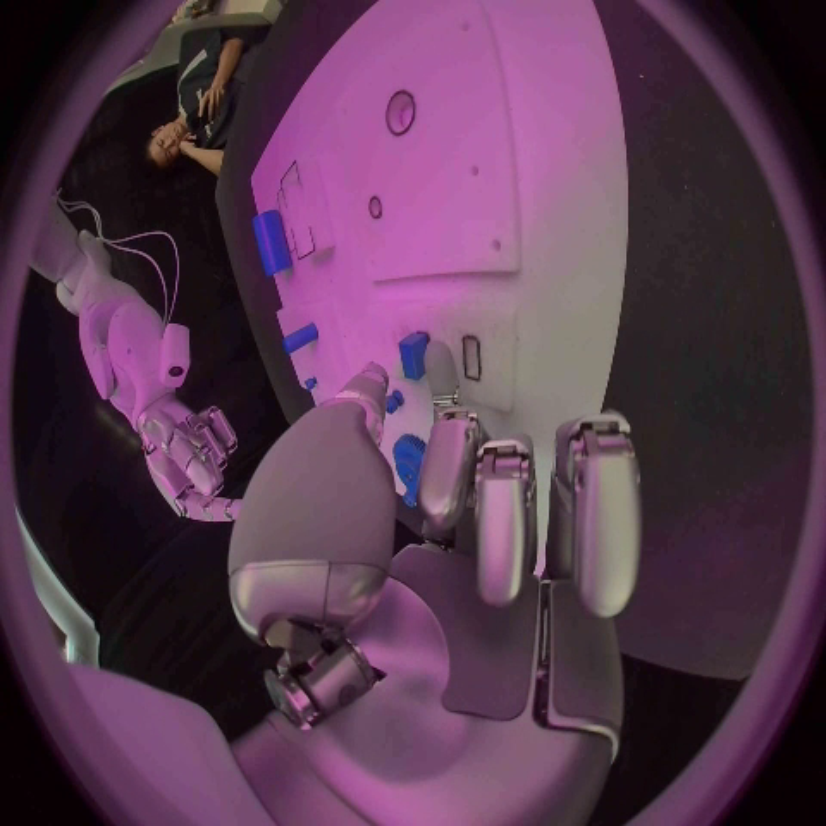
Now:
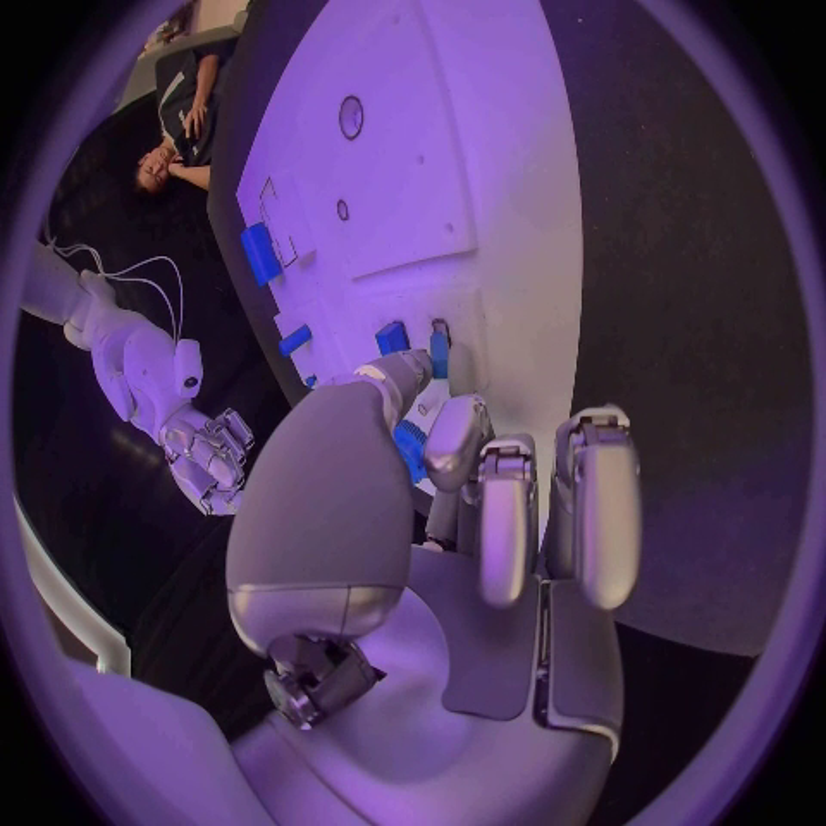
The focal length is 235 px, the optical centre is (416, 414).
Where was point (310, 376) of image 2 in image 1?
[310, 378]
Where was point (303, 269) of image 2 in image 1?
[317, 265]
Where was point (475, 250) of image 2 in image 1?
[518, 271]
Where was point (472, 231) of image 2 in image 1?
[518, 252]
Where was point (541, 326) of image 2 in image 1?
[574, 356]
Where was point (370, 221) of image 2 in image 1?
[407, 223]
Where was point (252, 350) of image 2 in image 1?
[245, 345]
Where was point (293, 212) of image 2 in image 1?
[316, 202]
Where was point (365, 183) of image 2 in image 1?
[407, 182]
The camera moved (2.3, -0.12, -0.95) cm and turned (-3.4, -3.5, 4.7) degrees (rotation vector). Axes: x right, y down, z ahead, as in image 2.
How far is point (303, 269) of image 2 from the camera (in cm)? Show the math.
Match in image 1: (317, 265)
Lens distortion: too large to triangulate
Depth by eye ≈ 21.4 cm
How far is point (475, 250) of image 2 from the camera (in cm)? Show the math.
Match in image 1: (518, 271)
Lens distortion: too large to triangulate
Depth by eye ≈ 10.9 cm
